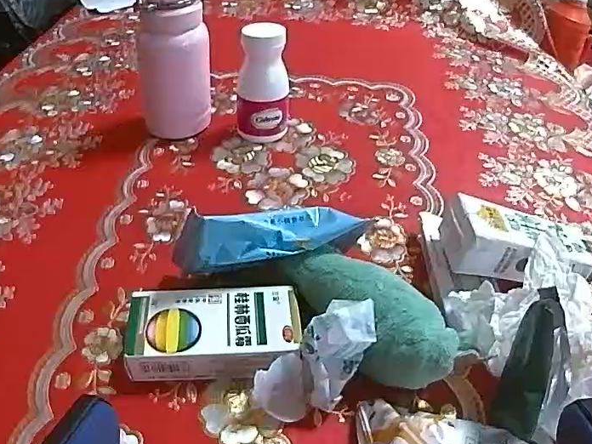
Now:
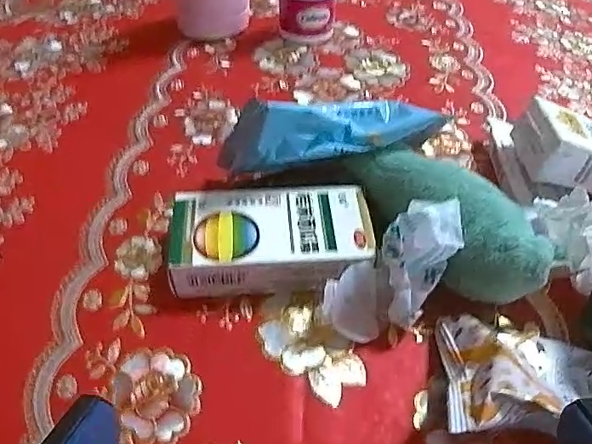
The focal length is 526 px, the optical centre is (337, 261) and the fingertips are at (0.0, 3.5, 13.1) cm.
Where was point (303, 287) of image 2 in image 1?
[240, 375]
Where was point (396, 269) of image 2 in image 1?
[313, 362]
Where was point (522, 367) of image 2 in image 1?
out of view
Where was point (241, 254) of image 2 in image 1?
[185, 347]
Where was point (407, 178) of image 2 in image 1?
[330, 279]
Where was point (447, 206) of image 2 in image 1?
[360, 306]
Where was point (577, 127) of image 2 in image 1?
[498, 221]
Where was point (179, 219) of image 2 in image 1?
[134, 314]
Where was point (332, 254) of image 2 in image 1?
[262, 348]
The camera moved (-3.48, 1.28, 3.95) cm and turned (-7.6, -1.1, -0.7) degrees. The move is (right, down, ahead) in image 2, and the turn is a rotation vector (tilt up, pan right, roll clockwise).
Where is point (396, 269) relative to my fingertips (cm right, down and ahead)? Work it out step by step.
In image 1: (313, 362)
Lens distortion: small
Corrected for the turn = (313, 362) rotated by (7.6, 1.1, 0.7) degrees = (323, 291)
Shift in x = 323 - 396 = -73 px
Pixels from centre = 323 - 337 = -14 px
Depth = (focal length * move right - pixels from centre * move ahead) / shift = (526 * (-3.48) - (-14) * 3.95) / (-73) = (-1830.48 - (-55.3)) / (-73) = -1775.18 / (-73) = 24.3 cm
Right of the camera = (x - centre x) * depth / focal length = (396 - 337) * 24.3 / 526 = 2.7 cm
Down from the camera = (y - centre y) * depth / focal length = (269 - 261) * 24.3 / 526 = 0.4 cm
From the fingertips = (right, down, depth) - fingertips = (2.7, 0.4, 24.3) - (0.0, 3.5, 13.1) = (2.7, -3.1, 11.2) cm
Between the fingers? no
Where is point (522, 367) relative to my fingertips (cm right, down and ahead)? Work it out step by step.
In image 1: out of view, so can't triangulate
Estimated depth: about 20.6 cm
Right of the camera: about 7.7 cm
Down from the camera: about 4.4 cm
From the fingertips = (right, down, depth) - fingertips = (7.7, 4.4, 20.6) - (0.0, 3.5, 13.1) = (7.7, 0.9, 7.5) cm
Between the fingers? no
